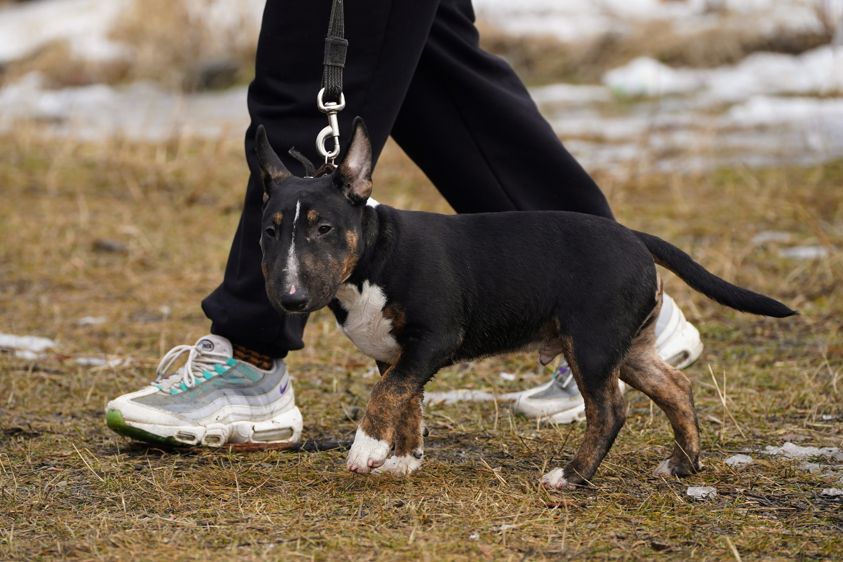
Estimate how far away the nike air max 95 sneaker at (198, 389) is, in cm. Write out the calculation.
Opposite edges: (106, 414), (301, 414)
Real span across the view: about 28.0 cm
Apparent span = 301 - 106 = 195 px
Focal length: about 3970 px
Depth = focal length * real span / apparent span = 3970 * 28.0 / 195 = 570.1 cm
